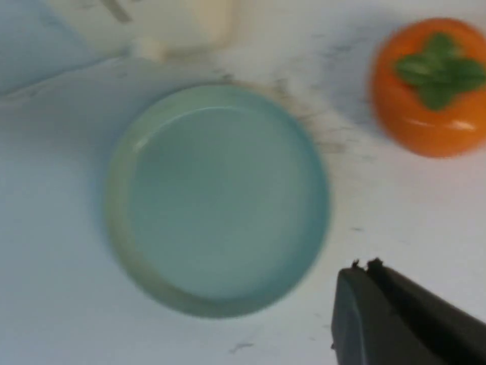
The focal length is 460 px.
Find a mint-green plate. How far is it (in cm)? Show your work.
Pixel: (217, 190)
Opposite edges: (217, 85), (217, 317)
Size in pixels = 317 - 85 = 232 px
True size ≈ 19.3 cm
Distance = focal length · true size / size in pixels = 460 · 19.3 / 232 = 38.3 cm
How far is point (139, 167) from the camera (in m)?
0.409
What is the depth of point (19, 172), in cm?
46.2
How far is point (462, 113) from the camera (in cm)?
28.5
